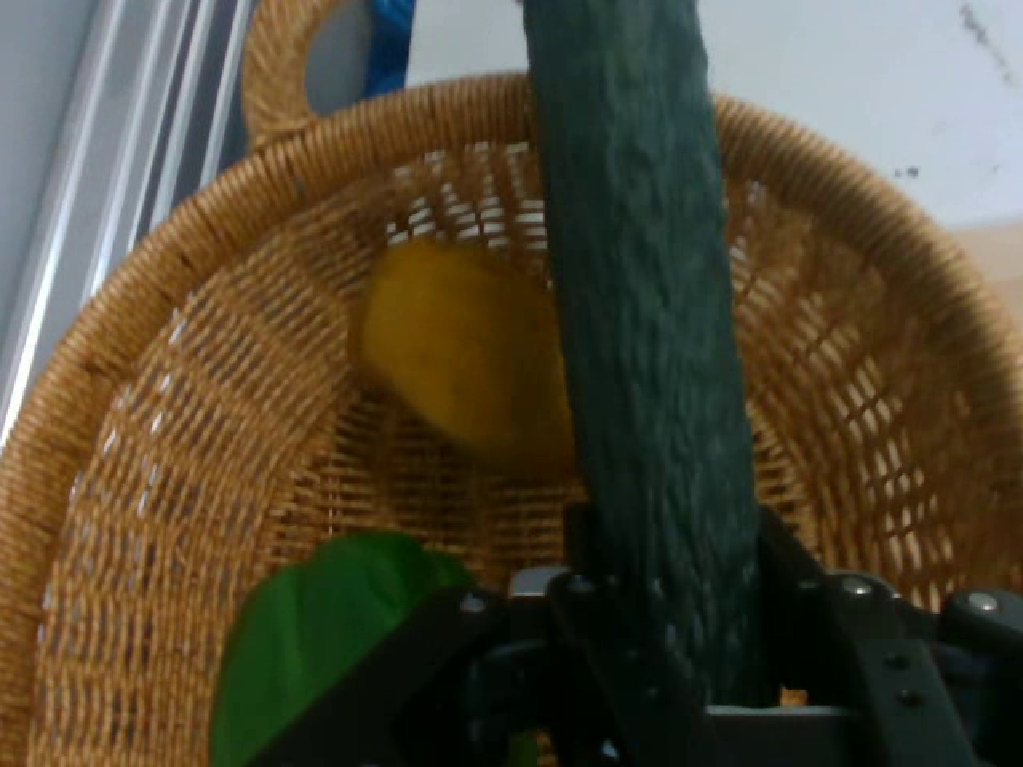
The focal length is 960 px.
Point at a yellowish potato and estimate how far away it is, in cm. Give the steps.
Location: (456, 361)
Endpoints: (433, 425), (540, 280)
Apparent size = sqrt((540 - 433)**2 + (425 - 280)**2) = 180 px
Physical size ~ 5.0 cm
Depth = focal length * physical size / apparent size = 960 * 5.0 / 180 = 26.7 cm
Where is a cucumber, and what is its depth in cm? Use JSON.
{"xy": [648, 321], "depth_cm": 14.4}
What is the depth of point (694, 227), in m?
0.147
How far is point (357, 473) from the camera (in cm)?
31.6
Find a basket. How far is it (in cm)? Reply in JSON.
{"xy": [143, 526], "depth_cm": 28.7}
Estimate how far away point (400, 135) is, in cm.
27.6
